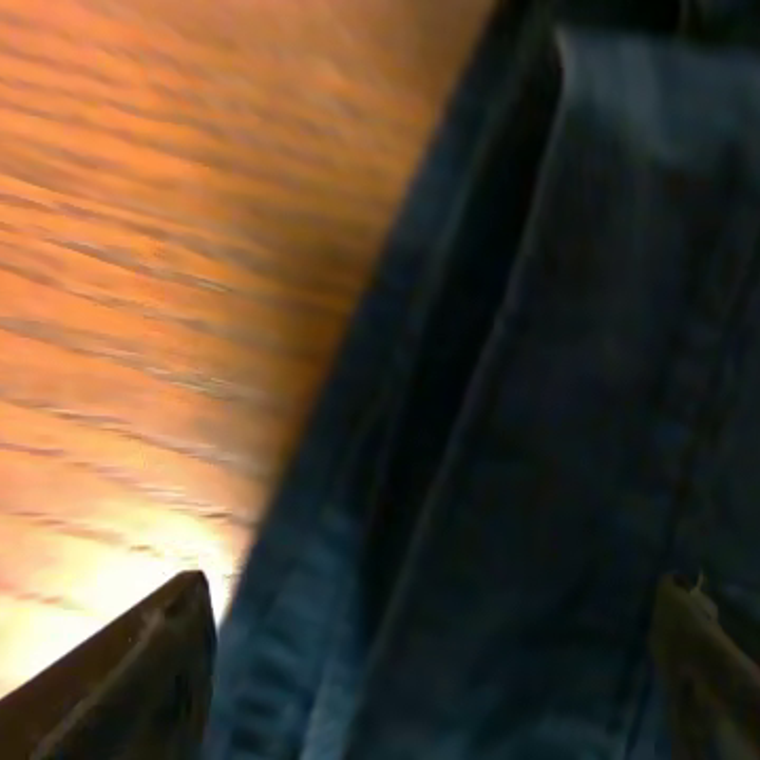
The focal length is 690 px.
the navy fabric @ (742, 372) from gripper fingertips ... 94mm
